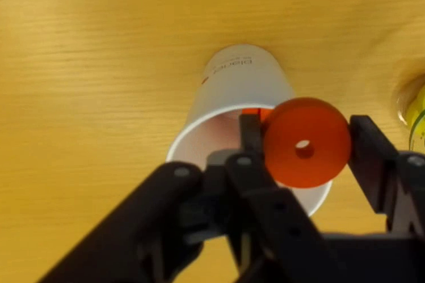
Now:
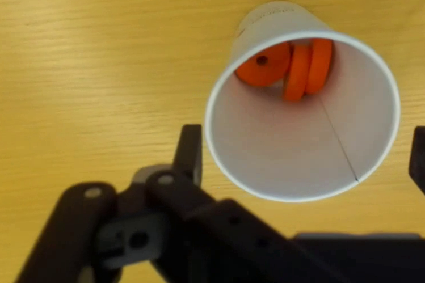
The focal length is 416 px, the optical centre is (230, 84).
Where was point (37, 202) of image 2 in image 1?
[21, 212]
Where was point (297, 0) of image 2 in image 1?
[259, 41]
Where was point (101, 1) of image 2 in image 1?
[79, 38]
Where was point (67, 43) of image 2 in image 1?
[47, 74]
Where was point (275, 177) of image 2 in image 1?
hidden
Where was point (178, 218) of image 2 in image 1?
on the gripper
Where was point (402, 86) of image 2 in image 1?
hidden
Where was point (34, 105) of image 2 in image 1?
[18, 127]
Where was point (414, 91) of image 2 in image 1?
hidden
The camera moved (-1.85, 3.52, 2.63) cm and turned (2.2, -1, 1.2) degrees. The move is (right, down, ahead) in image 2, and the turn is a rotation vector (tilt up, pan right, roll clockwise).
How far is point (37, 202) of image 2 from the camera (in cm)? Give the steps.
In image 1: (21, 212)
Lens distortion: small
Corrected for the turn = (21, 212) rotated by (-2.2, 1, -1.2) degrees = (30, 233)
Shift in y = 233 − 202 = 31 px
Pixels from centre = 233 − 84 = 149 px
Depth = (focal length × move down − pixels from centre × move ahead) ÷ shift = (416 × 3.52 − 149 × 2.63) ÷ 31 = (1464.32 − 391.87) ÷ 31 = 1072.45 ÷ 31 = 34.6 cm
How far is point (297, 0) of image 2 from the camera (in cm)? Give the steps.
In image 1: (259, 41)
Lens distortion: small
Corrected for the turn = (259, 41) rotated by (-2.2, 1, -1.2) degrees = (265, 56)
Shift in y = 56 − 0 = 56 px
Pixels from centre = 56 − 84 = -28 px
Depth = (focal length × move down − pixels from centre × move ahead) ÷ shift = (416 × 3.52 − (-28) × 2.63) ÷ 56 = (1464.32 − (-73.64)) ÷ 56 = 1537.96 ÷ 56 = 27.5 cm
